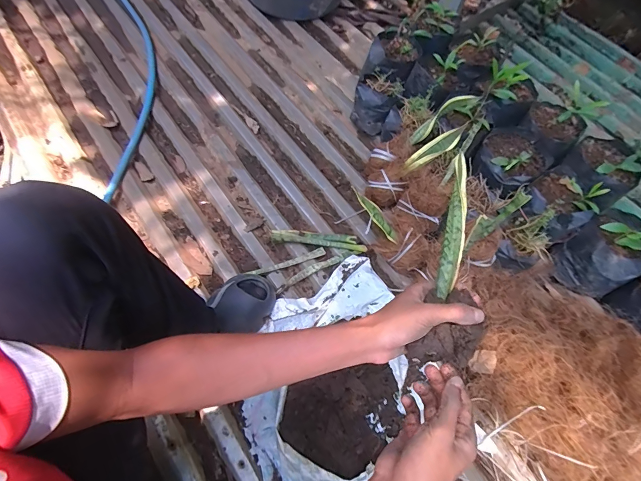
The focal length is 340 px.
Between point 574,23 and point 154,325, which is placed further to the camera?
point 574,23

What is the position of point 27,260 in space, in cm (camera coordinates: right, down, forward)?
(-24.6, 1.6, 28.8)

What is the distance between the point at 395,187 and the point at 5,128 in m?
0.991

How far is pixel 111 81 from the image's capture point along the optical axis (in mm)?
1008

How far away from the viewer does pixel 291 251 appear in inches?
31.96

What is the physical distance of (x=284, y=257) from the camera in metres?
0.811

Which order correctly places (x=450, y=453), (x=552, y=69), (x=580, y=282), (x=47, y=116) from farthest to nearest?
(x=552, y=69) → (x=47, y=116) → (x=580, y=282) → (x=450, y=453)

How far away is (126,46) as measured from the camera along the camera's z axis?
1111mm

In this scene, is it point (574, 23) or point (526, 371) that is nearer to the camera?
point (526, 371)

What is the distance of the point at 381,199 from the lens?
835 millimetres

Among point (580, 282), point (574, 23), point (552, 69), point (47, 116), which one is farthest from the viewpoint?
point (574, 23)

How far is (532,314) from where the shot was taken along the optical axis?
0.722m

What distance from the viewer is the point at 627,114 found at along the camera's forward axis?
42.36 inches

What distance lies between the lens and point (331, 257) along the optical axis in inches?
31.90

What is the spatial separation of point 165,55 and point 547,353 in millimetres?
1282

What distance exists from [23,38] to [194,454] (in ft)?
4.203

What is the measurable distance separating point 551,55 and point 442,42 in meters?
0.524

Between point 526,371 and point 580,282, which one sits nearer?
point 526,371

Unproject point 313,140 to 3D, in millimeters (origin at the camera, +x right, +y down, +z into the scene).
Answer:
(-20, -281, 966)

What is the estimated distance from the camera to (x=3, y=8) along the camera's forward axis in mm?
1107

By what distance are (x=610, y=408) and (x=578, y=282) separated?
0.274 meters

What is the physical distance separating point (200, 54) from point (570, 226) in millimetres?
1145

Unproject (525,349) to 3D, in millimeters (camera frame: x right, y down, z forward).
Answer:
(403, 213, 675)
